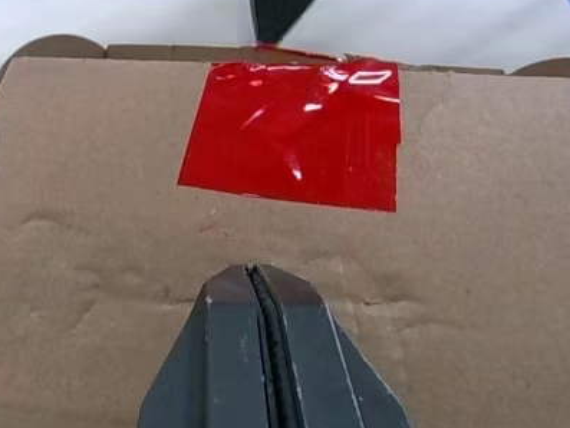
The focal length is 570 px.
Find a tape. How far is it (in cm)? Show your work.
Position in the image: (300, 132)
Edges: (196, 116), (401, 138)
Size in the image = sqrt((401 - 196)^2 + (138 - 116)^2) = 206 px
Real size: about 4.4 cm
Depth = focal length * real size / size in the image = 570 * 4.4 / 206 = 12.2 cm
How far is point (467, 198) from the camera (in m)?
0.111
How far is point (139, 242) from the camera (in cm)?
10.9
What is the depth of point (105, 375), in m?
0.096
